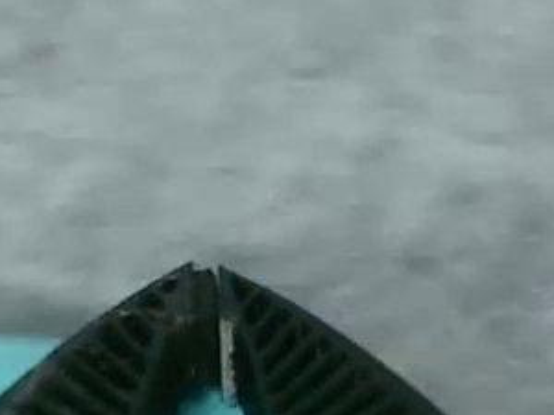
Quick one: depth of the point at (392, 117)?
~0.125 m
How far off is the point at (296, 203) from whoever took this picture?
~0.126 m
How much is the distance from the point at (272, 52) to the point at (392, 117)?
~0.020 m
